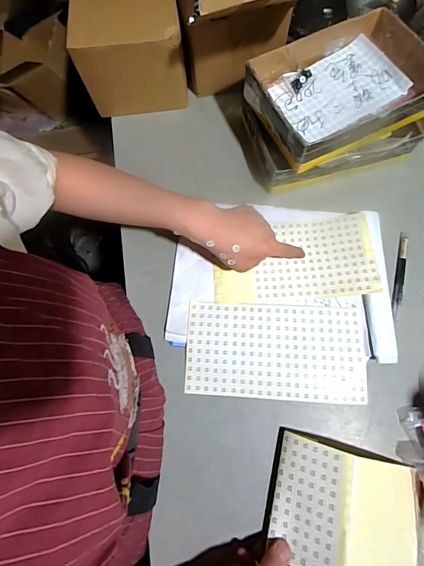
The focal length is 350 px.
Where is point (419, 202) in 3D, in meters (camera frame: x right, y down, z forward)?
(0.341, -0.139, 0.561)

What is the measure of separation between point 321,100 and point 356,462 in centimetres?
48.3

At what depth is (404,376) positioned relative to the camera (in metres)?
0.516

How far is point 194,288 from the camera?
0.543 metres

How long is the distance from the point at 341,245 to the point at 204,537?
16.22 inches

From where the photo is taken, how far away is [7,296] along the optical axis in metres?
0.240

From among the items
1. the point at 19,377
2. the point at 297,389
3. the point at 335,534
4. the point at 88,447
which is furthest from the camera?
the point at 297,389

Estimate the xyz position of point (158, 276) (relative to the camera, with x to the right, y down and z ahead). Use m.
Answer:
(-0.084, -0.020, 0.558)

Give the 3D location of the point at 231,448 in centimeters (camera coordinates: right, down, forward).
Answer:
(2.6, 20.2, 51.8)

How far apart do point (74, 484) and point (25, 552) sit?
0.035 m

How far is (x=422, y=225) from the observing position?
55.4 cm

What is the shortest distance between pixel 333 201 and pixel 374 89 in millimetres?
187

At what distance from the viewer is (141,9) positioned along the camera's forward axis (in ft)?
1.539

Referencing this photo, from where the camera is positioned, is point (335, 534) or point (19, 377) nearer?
point (19, 377)

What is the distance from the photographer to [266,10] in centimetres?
44.5

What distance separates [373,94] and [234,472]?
573mm

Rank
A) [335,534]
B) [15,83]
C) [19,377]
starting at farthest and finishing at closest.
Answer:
[15,83], [335,534], [19,377]

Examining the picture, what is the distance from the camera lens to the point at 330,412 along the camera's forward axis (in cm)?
51.1

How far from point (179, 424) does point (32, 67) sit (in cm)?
80.5

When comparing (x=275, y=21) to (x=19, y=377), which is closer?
(x=19, y=377)

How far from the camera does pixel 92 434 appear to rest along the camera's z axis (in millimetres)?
266

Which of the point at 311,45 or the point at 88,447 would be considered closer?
the point at 88,447

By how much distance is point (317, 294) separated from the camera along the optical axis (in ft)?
1.752
